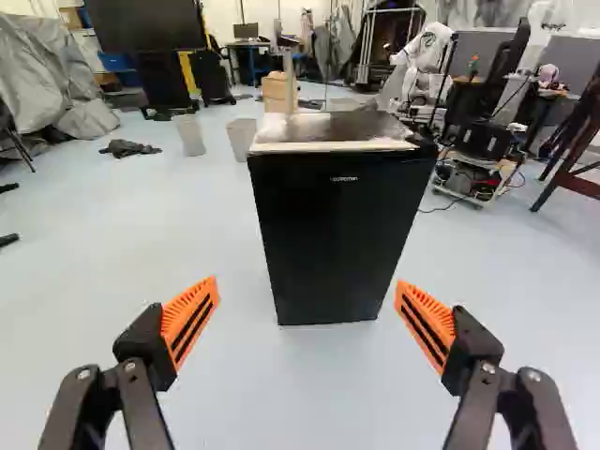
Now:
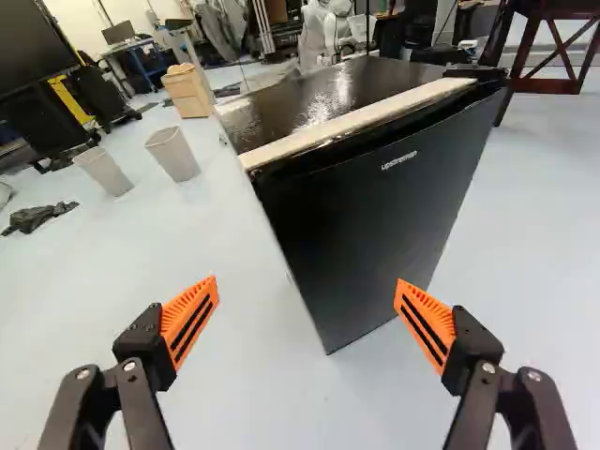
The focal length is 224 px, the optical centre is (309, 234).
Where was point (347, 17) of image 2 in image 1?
[432, 73]
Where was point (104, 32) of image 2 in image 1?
[235, 26]
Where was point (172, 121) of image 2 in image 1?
[256, 114]
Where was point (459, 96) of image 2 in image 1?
[399, 154]
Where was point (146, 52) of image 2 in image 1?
[261, 52]
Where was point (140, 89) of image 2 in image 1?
[244, 80]
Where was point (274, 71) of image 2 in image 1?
[358, 100]
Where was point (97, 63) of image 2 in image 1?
[220, 49]
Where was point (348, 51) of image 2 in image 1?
[420, 101]
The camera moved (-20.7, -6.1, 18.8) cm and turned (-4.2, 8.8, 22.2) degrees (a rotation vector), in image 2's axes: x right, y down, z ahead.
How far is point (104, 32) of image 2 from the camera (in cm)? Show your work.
Match in image 1: (235, 26)
Lens distortion: too large to triangulate
Depth ≈ 418.4 cm
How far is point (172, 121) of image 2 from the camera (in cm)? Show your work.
Match in image 1: (256, 114)
Lens distortion: small
Without the rotation = (256, 114) rotated by (4.2, -8.8, -22.2) degrees = (165, 123)
Shift in x = 165 − 172 = -7 px, too small to triangulate
Depth ≈ 334.5 cm
